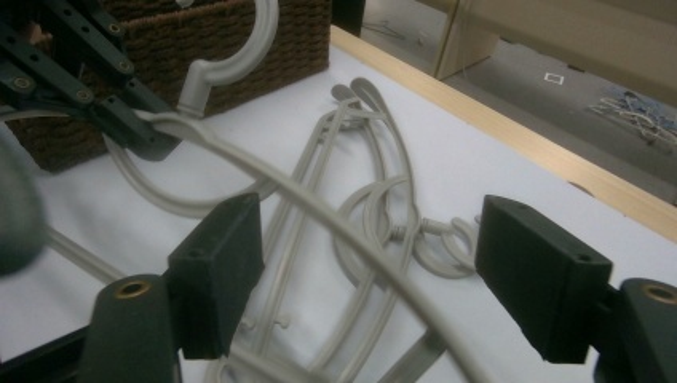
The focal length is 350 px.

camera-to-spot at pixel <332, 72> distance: 51.5 centimeters
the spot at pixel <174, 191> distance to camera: 33.6 centimeters
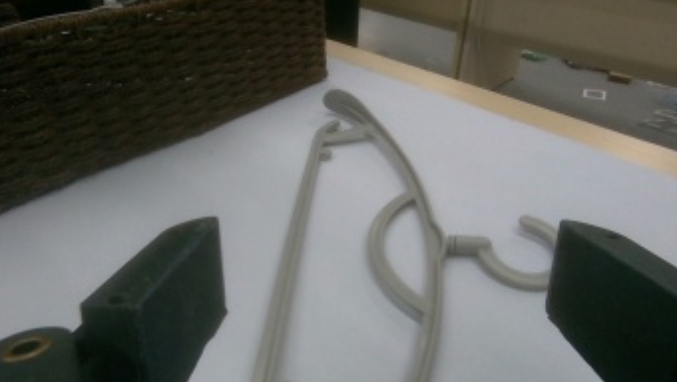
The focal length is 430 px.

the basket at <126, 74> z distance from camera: 35.5 centimeters
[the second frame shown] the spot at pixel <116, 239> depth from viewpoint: 30.4 centimeters
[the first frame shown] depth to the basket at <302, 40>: 45.8 centimeters
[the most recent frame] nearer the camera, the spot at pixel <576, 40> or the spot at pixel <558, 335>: The spot at pixel <558, 335>
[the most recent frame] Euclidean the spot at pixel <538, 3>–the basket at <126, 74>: 152.8 centimeters
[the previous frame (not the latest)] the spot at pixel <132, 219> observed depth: 31.0 centimeters
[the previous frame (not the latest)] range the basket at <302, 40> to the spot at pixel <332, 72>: 7.3 centimeters
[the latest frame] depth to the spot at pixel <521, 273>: 27.0 centimeters
